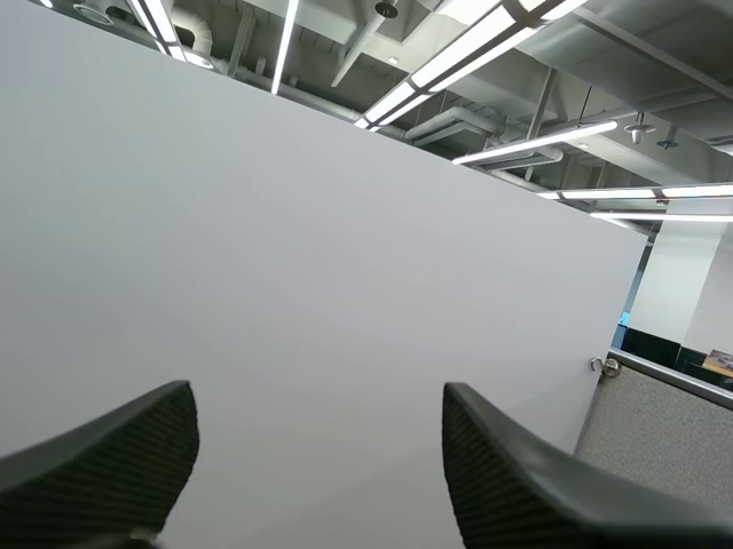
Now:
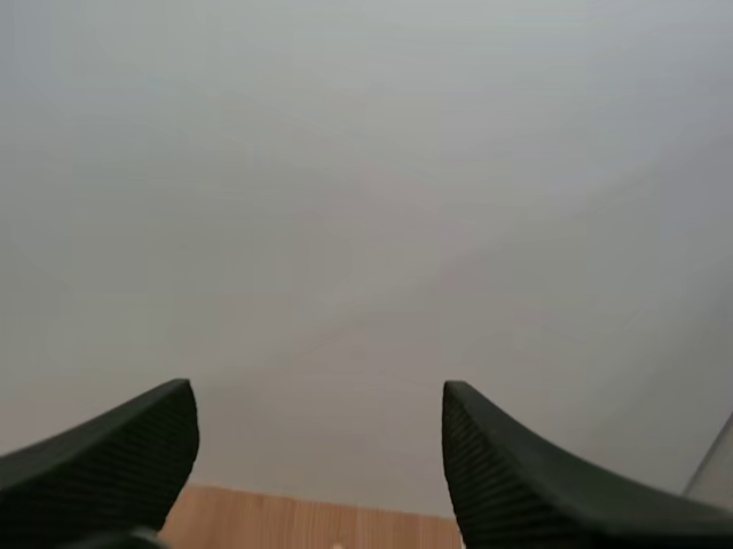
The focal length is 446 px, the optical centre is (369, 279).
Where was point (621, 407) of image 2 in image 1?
out of view
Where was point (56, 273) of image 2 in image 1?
out of view
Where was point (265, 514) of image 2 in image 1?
out of view
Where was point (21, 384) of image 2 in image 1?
out of view
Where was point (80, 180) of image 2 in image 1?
out of view
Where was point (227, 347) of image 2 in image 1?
out of view
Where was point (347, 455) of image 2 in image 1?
out of view
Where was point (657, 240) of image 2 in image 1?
hidden
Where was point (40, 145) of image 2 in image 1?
out of view
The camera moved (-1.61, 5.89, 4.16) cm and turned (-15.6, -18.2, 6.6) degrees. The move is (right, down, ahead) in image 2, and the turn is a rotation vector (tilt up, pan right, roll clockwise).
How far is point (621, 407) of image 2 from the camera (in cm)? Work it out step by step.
In image 1: out of view, so can't triangulate
Estimated depth ≈ 58.0 cm
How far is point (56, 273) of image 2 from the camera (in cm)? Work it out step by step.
In image 1: out of view, so can't triangulate
Estimated depth ≈ 51.4 cm
